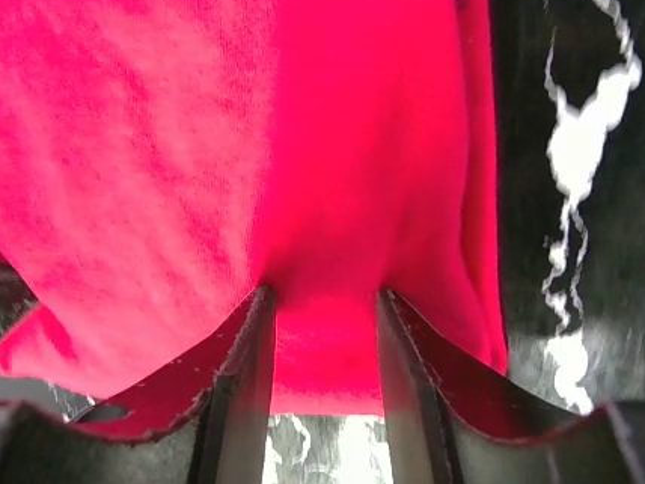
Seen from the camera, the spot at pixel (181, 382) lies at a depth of 8.9 cm.
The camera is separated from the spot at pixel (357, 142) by 12.9 cm.
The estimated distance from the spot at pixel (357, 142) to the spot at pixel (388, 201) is 1.5 cm.
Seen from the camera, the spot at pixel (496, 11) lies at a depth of 11.7 cm.
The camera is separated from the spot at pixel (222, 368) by 9.5 cm.
